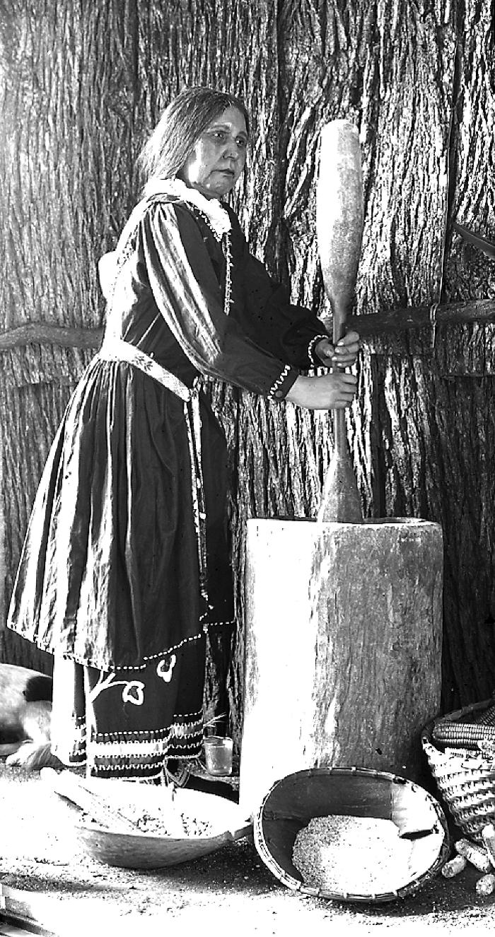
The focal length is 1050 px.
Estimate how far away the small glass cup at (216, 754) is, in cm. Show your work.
Opposite edges: (218, 736), (218, 777)
Actual size ≈ 11.3 cm
Size in pixels = 777 − 736 = 41 px
Depth = focal length × actual size ÷ size in pixels = 1050 × 11.3 ÷ 41 = 289.4 cm
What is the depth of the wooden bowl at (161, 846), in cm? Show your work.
Opposite edges: (73, 817), (248, 836)
Actual size ≈ 34.7 cm
Size in pixels = √((248 − 73)² + (836 − 817)²) = 176 px
Depth = focal length × actual size ÷ size in pixels = 1050 × 34.7 ÷ 176 = 207.0 cm
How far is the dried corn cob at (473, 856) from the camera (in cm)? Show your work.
Opposite edges: (457, 840), (492, 870)
Actual size ≈ 9.3 cm
Size in pixels = √((492 − 457)² + (870 − 840)²) = 46 px
Depth = focal length × actual size ÷ size in pixels = 1050 × 9.3 ÷ 46 = 212.3 cm
